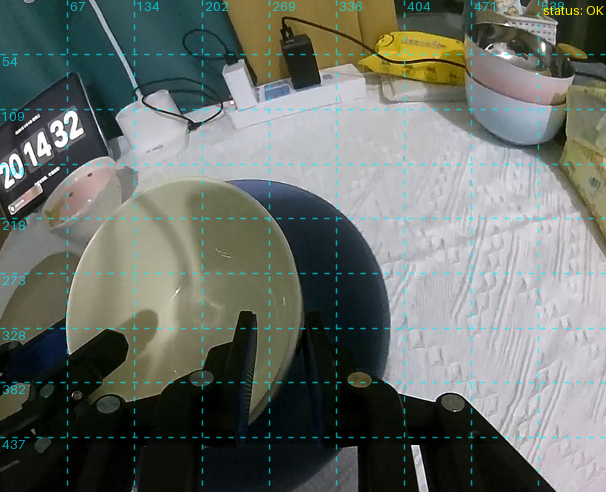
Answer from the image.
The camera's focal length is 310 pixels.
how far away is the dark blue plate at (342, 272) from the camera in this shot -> 0.128 m
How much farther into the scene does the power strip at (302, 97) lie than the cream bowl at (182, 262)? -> 0.192 m
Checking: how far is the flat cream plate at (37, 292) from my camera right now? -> 0.231 m
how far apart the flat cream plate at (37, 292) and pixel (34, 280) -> 0.014 m
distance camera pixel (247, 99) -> 0.349 m
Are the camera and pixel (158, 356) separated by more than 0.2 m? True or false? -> false
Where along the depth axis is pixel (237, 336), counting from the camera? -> 0.100 m
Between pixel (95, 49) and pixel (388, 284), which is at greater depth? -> pixel (95, 49)
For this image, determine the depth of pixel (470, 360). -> 0.157 m
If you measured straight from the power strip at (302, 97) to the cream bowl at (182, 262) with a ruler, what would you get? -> 0.284 m
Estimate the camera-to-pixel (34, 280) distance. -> 0.233 m
